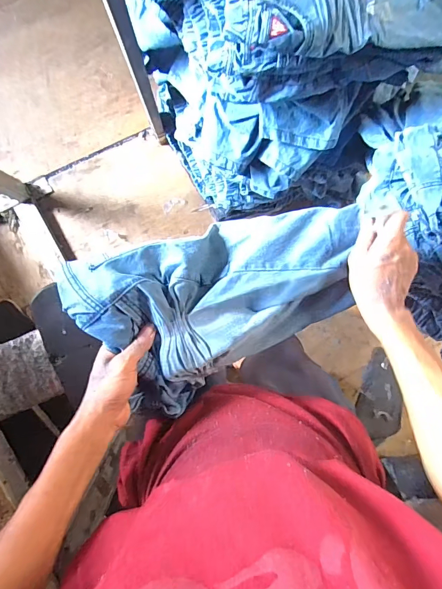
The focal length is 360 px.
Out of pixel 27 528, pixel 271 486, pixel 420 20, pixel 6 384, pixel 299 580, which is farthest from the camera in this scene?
pixel 420 20

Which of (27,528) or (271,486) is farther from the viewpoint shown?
(27,528)

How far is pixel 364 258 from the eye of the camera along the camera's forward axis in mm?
481

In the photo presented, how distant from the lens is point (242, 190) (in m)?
1.224

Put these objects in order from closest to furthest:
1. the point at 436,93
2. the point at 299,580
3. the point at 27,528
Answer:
the point at 299,580, the point at 27,528, the point at 436,93

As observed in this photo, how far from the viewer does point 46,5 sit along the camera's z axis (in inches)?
52.17

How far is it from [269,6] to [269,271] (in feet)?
1.314

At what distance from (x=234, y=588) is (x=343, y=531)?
80mm

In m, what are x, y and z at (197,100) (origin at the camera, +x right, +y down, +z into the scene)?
(-0.054, -0.452, 0.848)

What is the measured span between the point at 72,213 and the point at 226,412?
3.697 ft

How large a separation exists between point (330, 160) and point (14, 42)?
4.087ft

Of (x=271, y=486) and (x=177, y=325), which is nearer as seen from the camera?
(x=271, y=486)

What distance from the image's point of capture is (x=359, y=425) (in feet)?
1.644

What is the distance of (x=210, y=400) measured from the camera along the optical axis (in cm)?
50.9

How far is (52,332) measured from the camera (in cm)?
49.0

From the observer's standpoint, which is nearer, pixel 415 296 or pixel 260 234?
pixel 260 234

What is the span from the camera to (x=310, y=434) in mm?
412

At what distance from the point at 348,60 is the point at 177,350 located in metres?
0.630

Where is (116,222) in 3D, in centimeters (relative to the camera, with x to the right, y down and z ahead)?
(-39.0, -27.0, 135.9)

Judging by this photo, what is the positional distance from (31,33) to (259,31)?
3.996ft

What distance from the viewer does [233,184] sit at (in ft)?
3.970

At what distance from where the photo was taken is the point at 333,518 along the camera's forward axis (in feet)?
0.842

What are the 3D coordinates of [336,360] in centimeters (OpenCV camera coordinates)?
(49.0, 27.8, 153.7)
